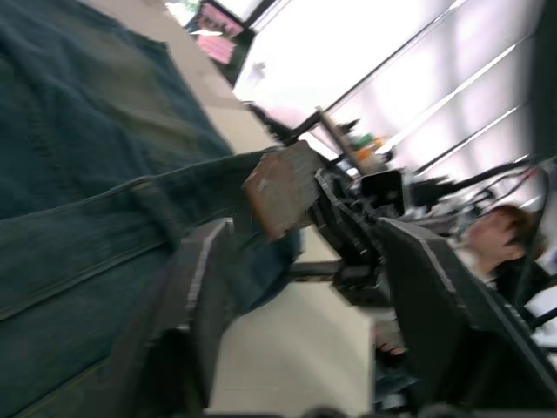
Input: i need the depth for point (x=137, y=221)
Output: 203 millimeters
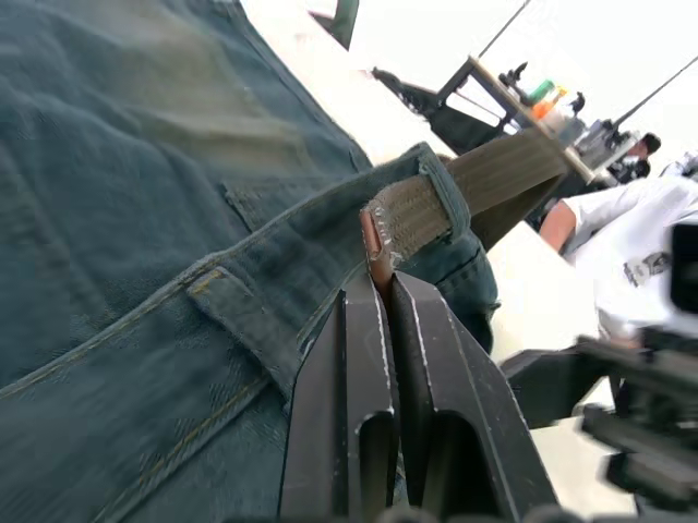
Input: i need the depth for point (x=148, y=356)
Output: 134 millimeters
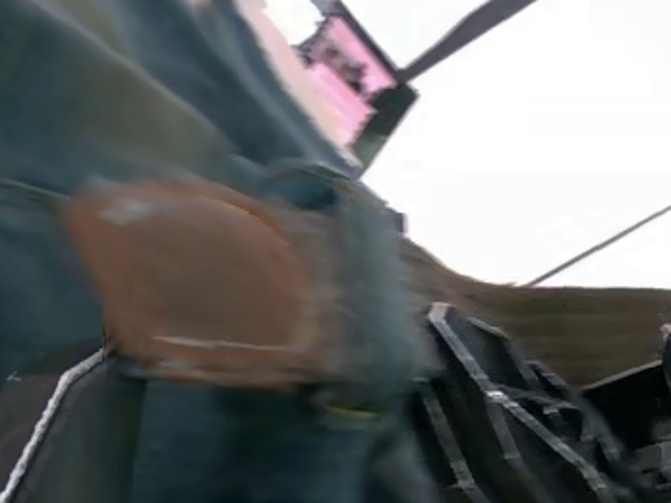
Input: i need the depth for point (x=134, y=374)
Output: 88 millimeters
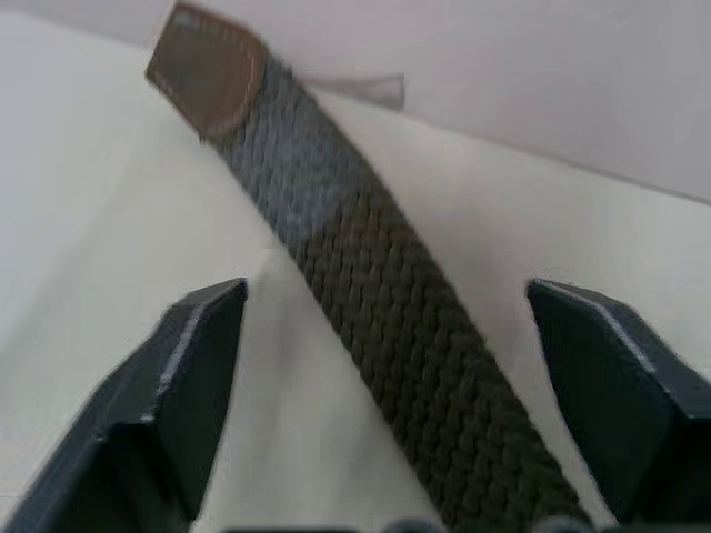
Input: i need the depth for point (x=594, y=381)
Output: 76 millimeters
